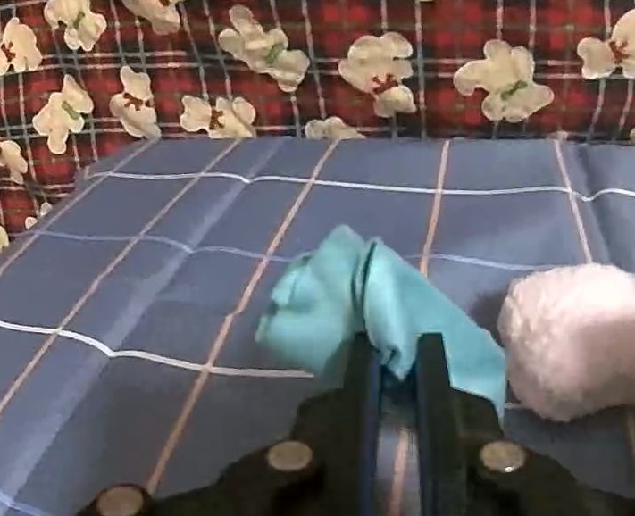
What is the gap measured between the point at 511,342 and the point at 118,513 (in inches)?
6.70

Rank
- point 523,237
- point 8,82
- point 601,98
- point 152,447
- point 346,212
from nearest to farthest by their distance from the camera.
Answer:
point 152,447 → point 523,237 → point 346,212 → point 601,98 → point 8,82

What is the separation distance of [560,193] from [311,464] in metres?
0.31

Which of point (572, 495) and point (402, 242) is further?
point (402, 242)

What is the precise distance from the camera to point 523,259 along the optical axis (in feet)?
0.91

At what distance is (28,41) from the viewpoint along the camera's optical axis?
471mm

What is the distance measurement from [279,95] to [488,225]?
0.22 m

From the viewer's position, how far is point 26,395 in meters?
0.22

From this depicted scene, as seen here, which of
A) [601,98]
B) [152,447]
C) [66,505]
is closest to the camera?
[66,505]

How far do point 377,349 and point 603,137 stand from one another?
1.243ft

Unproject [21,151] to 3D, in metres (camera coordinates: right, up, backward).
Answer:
(-0.327, 0.107, -0.528)

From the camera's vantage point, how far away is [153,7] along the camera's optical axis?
410mm

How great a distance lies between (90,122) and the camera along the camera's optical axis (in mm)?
511

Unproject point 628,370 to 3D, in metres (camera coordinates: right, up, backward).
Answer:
(0.112, -0.044, -0.175)

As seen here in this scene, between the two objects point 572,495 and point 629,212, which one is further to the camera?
point 629,212

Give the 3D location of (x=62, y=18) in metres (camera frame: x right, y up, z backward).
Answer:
(-0.252, 0.219, -0.446)

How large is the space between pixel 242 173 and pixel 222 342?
186mm

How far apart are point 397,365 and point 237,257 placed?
0.680 ft

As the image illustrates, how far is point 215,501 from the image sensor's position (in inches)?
2.82

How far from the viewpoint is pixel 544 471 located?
2.83 inches

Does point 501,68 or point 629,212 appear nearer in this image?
point 629,212

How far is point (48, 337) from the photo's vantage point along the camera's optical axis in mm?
257

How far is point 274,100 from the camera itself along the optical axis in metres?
0.45
